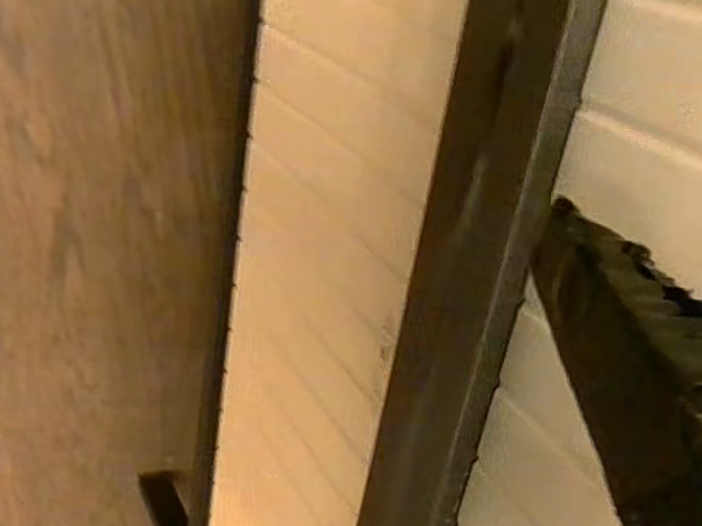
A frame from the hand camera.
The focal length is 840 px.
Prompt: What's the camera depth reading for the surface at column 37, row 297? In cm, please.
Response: From the lens, the surface at column 37, row 297 is about 43.4 cm away.

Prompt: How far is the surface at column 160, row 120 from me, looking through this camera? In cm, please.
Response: From where the picture was taken, the surface at column 160, row 120 is about 43.0 cm away.

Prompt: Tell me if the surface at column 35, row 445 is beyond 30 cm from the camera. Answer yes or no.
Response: Yes.

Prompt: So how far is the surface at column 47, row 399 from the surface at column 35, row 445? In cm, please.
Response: The distance separating the surface at column 47, row 399 and the surface at column 35, row 445 is roughly 3.3 cm.

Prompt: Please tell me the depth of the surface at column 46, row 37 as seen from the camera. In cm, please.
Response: The surface at column 46, row 37 is at a depth of 38.1 cm.

